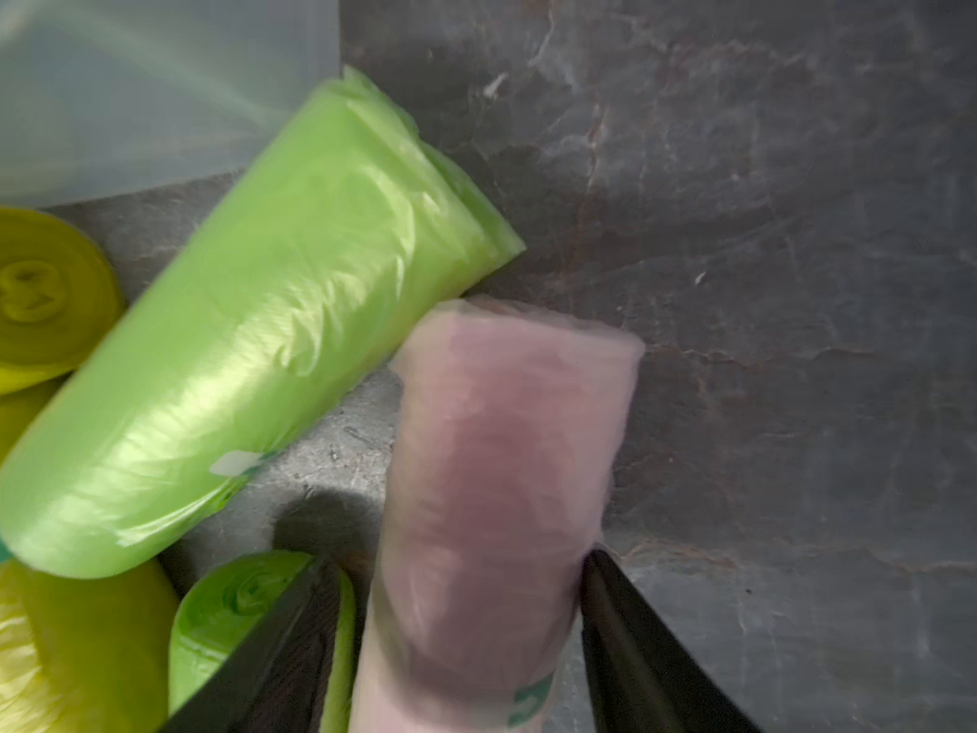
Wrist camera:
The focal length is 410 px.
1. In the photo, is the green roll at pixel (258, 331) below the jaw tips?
no
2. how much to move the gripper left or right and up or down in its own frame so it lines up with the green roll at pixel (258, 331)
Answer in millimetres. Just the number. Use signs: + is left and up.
(44, 52)
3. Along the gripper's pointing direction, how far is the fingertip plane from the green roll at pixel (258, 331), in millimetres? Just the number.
20
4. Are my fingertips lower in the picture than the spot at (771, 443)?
yes
